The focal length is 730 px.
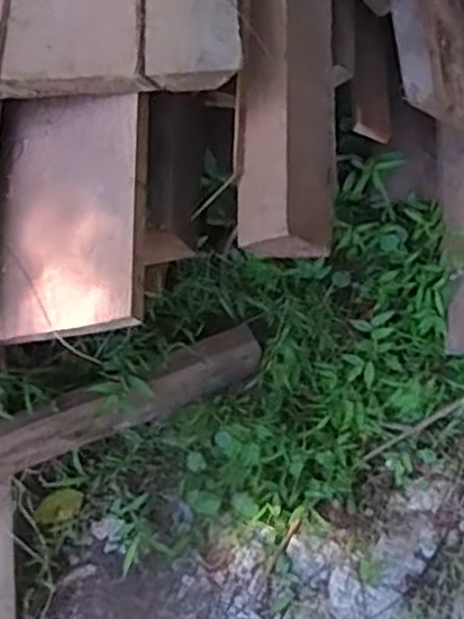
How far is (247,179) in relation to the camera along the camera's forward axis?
1.00 meters

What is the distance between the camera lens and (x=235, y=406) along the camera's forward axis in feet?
4.43

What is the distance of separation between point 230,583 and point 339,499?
232 mm

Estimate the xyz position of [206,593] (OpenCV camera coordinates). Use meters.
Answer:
(-0.042, 0.468, 1.262)

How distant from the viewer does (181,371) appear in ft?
4.35

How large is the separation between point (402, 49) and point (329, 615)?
95.6 centimetres

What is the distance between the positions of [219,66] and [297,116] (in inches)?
4.95

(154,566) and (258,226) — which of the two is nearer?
(258,226)

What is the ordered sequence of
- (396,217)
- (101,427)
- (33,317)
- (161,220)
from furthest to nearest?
(396,217)
(101,427)
(161,220)
(33,317)

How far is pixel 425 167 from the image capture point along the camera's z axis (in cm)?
143.4

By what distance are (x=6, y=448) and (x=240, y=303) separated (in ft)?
1.60

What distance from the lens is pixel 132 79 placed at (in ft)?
3.13

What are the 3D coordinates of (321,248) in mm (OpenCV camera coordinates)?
(127, -87, 1021)

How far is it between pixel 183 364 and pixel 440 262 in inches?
20.26

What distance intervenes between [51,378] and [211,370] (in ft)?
0.93

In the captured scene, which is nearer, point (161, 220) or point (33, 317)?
point (33, 317)

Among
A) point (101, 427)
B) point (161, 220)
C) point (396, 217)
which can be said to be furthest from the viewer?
point (396, 217)

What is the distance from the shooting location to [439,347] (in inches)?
53.74

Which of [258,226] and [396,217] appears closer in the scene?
[258,226]

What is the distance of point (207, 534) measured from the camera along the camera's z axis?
129.3 centimetres

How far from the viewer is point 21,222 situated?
38.16 inches

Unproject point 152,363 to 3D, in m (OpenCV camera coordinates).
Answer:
(-0.139, 0.091, 1.302)

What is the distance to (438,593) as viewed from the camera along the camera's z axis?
1.25 meters
